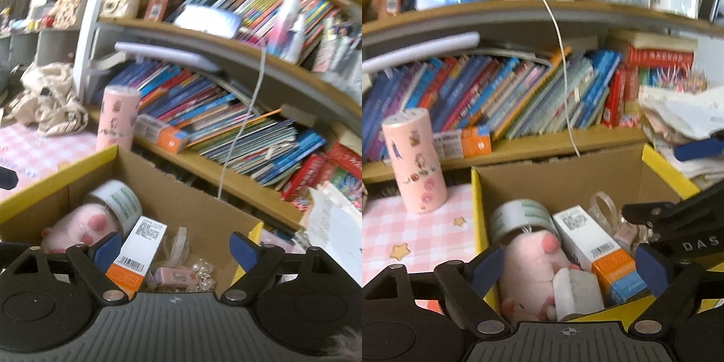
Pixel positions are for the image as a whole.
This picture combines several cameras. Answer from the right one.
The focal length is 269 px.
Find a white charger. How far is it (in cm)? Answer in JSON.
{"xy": [581, 293], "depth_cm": 22.8}
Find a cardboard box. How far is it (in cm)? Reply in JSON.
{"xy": [570, 177], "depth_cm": 35.1}
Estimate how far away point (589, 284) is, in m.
0.24
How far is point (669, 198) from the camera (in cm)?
32.8
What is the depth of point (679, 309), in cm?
6.6
